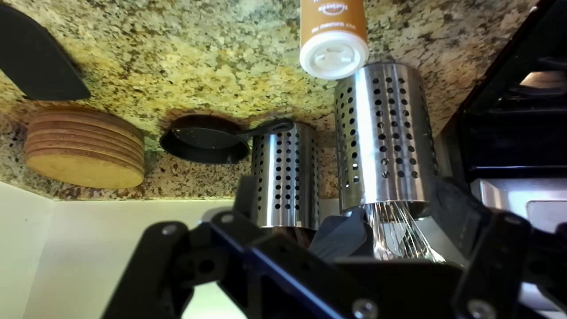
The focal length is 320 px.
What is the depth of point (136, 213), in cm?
65.6
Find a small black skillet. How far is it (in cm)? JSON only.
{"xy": [203, 138], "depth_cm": 60.5}
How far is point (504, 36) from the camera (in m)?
0.37
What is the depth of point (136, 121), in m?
0.56
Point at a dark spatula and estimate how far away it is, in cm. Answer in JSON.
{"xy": [36, 65], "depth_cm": 40.2}
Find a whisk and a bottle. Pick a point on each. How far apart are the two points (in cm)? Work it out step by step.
Whisk: at (400, 242), depth ≈ 44.3 cm
Bottle: at (333, 47), depth ≈ 23.0 cm
Difference in the image plane ≈ 22.8 cm
Depth difference = 44.3 - 23.0 = 21.3 cm
Straight-line distance = √(difference in the image plane² + depth difference²) = √(22.8² + 21.3²) = 31.2 cm
